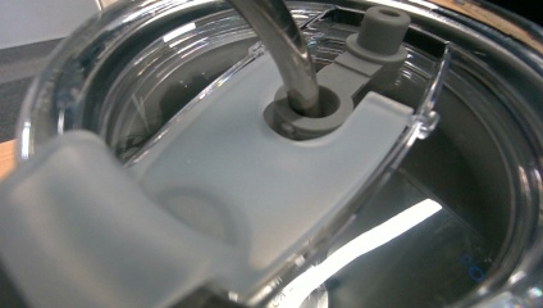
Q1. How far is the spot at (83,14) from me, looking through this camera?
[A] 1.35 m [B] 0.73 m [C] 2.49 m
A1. [A] 1.35 m

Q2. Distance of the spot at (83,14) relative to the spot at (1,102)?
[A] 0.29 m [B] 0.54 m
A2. [B] 0.54 m

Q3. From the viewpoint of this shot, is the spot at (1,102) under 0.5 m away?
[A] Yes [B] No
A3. [B] No

